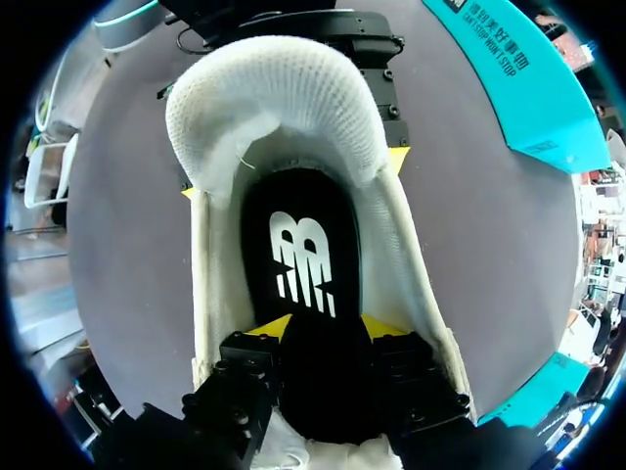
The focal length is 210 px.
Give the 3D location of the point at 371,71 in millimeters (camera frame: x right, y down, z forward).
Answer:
(21, -81, 73)

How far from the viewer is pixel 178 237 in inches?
5.29

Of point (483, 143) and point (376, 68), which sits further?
point (483, 143)

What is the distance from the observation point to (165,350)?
13.5 cm

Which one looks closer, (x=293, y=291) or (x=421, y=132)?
(x=293, y=291)

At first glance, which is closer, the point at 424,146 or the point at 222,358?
the point at 222,358

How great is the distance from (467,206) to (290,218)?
15.1 cm

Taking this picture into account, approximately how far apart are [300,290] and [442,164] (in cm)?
15.0

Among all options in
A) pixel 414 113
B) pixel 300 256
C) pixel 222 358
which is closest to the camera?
pixel 222 358

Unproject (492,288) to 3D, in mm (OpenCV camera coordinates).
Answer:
(168, 48, 155)

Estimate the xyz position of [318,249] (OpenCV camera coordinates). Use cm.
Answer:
(-0.5, 0.5, 10.9)

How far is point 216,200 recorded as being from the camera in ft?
0.23

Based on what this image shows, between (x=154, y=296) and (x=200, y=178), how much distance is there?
0.494ft

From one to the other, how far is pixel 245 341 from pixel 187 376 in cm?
15.1

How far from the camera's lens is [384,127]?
0.08m

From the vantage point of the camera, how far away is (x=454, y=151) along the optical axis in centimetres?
14.8

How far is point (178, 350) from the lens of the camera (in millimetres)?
136

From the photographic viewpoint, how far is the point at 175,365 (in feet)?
0.45

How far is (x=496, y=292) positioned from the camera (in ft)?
0.51

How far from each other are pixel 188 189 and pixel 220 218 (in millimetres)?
31

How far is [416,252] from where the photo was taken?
7.2 cm

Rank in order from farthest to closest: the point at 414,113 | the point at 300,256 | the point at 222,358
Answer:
the point at 414,113 → the point at 300,256 → the point at 222,358

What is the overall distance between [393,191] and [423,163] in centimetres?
10.5
